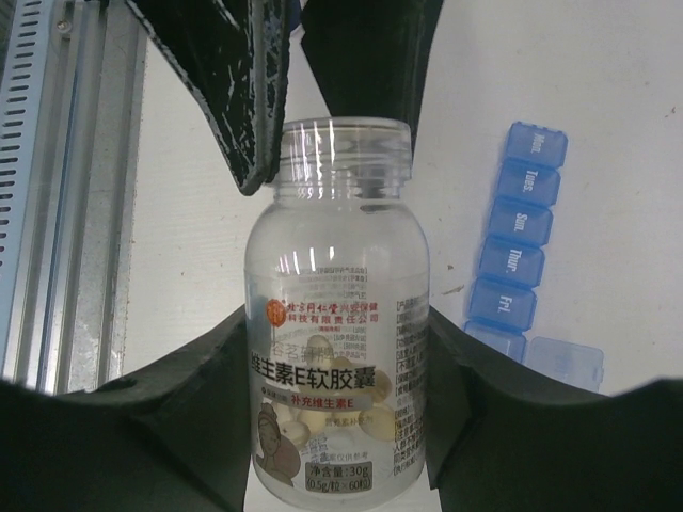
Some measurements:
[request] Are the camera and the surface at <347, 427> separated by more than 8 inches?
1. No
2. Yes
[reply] 1. No
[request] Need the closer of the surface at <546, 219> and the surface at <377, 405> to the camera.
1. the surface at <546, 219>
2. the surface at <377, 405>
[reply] 2. the surface at <377, 405>
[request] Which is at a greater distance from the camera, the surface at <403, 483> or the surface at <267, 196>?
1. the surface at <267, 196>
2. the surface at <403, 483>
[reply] 1. the surface at <267, 196>
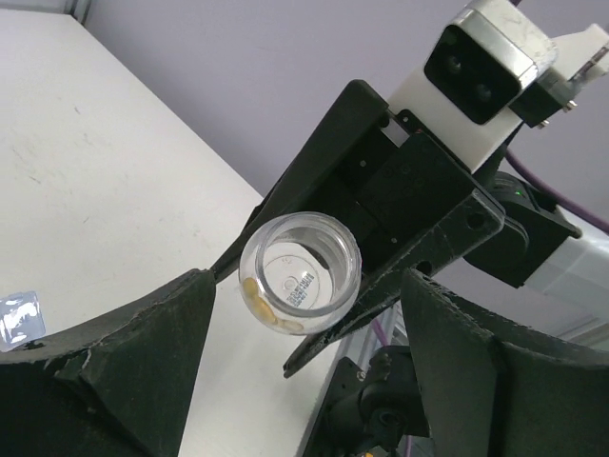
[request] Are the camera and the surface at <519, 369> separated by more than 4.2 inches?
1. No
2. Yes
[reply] 1. No
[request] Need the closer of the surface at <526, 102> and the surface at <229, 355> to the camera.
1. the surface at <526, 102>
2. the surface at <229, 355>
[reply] 1. the surface at <526, 102>
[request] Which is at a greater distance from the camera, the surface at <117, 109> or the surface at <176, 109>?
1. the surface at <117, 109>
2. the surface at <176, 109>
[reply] 2. the surface at <176, 109>
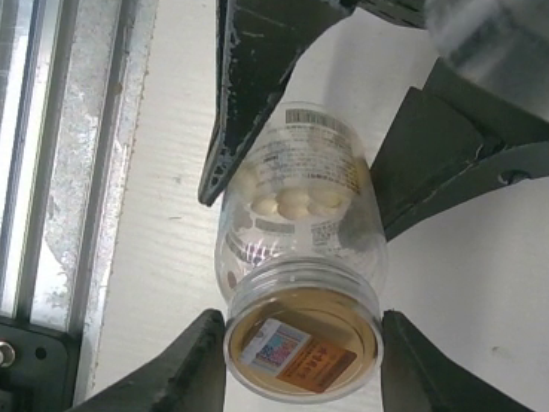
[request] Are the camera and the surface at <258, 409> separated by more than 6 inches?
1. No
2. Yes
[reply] 2. Yes
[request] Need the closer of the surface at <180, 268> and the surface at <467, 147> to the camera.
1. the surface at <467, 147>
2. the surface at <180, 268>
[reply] 1. the surface at <467, 147>
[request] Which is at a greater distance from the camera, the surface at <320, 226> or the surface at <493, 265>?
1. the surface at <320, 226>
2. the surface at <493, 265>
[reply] 2. the surface at <493, 265>
